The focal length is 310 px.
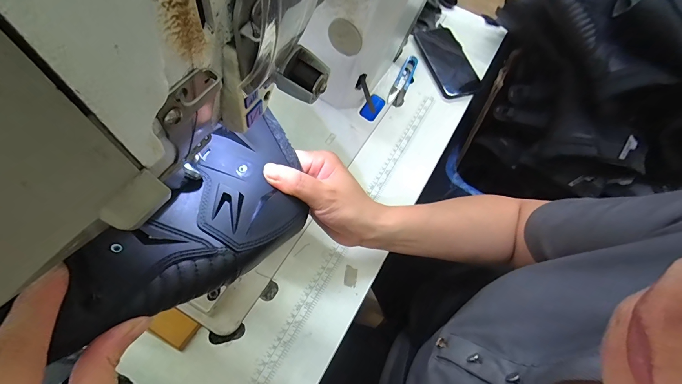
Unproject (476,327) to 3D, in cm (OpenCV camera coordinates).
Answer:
(12.1, 12.1, 27.5)

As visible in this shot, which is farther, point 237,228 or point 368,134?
point 368,134

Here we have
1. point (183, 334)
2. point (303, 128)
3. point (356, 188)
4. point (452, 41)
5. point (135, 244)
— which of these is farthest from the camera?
point (452, 41)

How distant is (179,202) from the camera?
221 mm

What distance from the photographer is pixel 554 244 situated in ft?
0.994

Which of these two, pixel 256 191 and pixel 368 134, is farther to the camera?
pixel 368 134

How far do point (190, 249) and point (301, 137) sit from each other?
0.311 meters

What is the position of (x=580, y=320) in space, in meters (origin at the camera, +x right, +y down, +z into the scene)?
(0.168, 0.090, 0.215)

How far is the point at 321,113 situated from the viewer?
49.4 cm

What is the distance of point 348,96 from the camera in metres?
0.483

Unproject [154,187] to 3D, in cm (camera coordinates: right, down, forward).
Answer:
(-7.4, -0.2, 12.1)

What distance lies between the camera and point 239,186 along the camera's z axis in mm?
243

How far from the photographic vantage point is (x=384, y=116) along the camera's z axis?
52.3 centimetres

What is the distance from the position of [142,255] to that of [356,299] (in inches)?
10.66

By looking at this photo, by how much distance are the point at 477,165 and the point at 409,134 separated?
0.844 ft

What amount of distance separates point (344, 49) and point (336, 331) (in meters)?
0.356

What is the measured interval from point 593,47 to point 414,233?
41.0cm

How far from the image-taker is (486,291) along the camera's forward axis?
299 millimetres

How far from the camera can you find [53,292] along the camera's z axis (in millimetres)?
141

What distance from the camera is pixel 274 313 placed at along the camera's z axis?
0.382 metres

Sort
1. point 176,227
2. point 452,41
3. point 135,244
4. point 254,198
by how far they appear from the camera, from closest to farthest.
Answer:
point 135,244 → point 176,227 → point 254,198 → point 452,41

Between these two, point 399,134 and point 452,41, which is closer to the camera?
point 399,134

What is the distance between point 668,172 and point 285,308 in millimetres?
674
